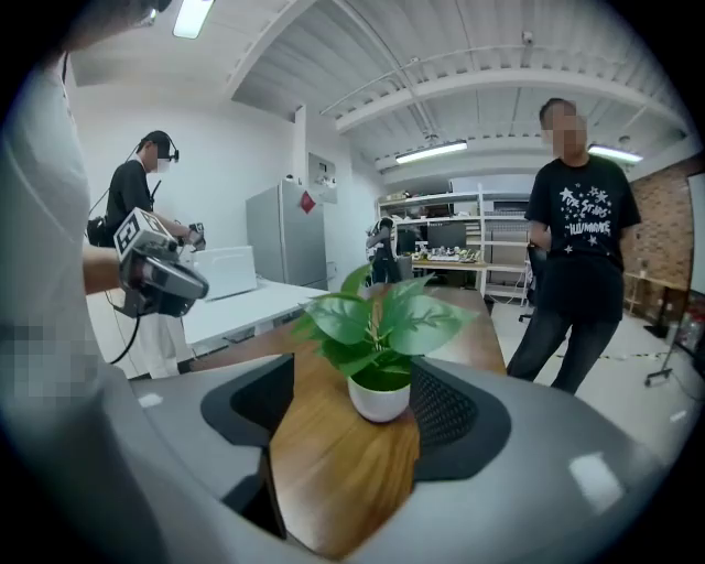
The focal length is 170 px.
> Order the spot at [317, 196] and the spot at [425, 255] by distance to the camera: which is closest?
The spot at [317, 196]
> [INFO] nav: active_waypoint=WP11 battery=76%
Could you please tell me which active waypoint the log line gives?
The active waypoint is WP11.
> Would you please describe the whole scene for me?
A leafy green plant in a white pot sits on a wooden table, framed by the grey and black jaws of a gripper. Around it is a white-walled workspace with several people, a tall silver-grey cabinet or refrigerator, a white table and metal shelving. Bright ceiling lights hang overhead, and part of a brick-patterned wall is visible on the right.
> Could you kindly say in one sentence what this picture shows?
A wide-angle view shows a gripper's jaws on either side of a potted green plant on a wooden table, with people standing in the room around it.
> The spot at [433, 174] farther than the spot at [245, 230] by?
4.6 ft
> Is the spot at [373, 172] farther from the camera than the small white pot seen at [379, 398], or is it the other way around?
The spot at [373, 172]
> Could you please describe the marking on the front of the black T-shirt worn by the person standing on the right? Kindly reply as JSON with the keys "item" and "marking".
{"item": "black T-shirt", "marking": "white lettering with white stars"}
> How much distance separates the camera from the spot at [224, 224]?
4.1 ft
